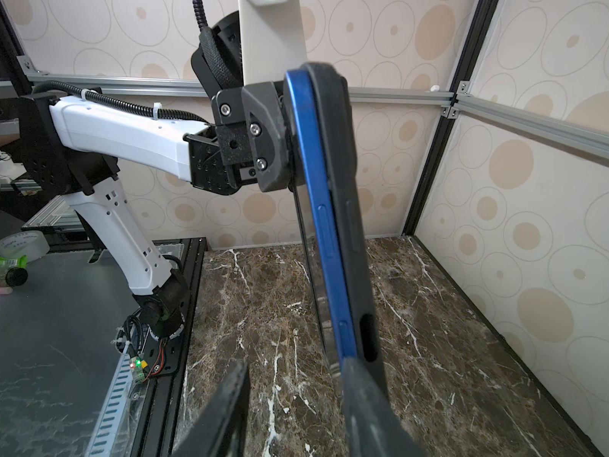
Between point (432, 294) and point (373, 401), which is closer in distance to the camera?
point (373, 401)

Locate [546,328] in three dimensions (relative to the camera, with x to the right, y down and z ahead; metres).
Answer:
(0.511, 0.199, 0.559)

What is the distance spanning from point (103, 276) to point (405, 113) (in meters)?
0.925

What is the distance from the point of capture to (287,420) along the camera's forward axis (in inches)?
17.82

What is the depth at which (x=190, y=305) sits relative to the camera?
24.33 inches

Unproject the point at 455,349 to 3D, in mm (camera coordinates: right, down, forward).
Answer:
(339, 255, 588)

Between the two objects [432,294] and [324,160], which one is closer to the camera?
[324,160]

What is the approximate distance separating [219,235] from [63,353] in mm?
441

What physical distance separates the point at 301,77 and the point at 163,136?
0.252 m

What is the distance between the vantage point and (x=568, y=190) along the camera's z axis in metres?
0.512

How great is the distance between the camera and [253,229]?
836mm

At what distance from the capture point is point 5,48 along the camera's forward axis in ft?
1.531

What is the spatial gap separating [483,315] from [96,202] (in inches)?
33.91

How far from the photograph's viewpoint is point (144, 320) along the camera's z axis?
0.480 meters

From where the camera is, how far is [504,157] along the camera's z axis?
626 millimetres

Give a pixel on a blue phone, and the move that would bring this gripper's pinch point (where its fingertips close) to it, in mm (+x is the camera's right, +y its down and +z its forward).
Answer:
(322, 221), offset (10, -52, -7)

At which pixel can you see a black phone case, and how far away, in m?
[346,189], 0.087 m

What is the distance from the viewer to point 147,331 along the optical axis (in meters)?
0.524

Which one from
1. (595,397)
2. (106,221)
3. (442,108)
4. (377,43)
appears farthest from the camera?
(442,108)
